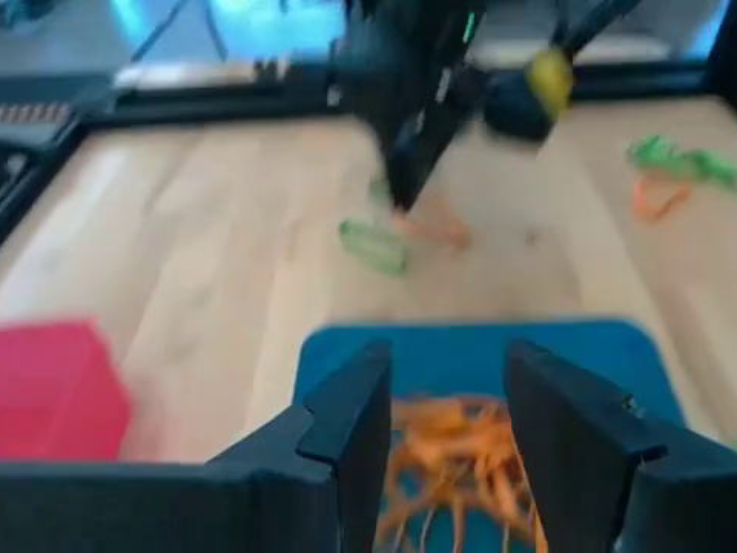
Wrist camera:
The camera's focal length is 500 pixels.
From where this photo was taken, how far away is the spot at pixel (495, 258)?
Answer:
About 39.2 cm
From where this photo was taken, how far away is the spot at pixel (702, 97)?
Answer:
About 54.1 cm
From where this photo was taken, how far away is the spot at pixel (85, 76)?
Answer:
About 292.7 cm
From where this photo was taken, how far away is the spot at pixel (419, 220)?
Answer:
About 43.3 cm
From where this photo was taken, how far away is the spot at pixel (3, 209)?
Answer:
About 47.6 cm
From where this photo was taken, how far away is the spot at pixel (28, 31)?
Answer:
About 355.2 cm
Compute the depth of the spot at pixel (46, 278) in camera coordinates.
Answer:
About 42.5 cm
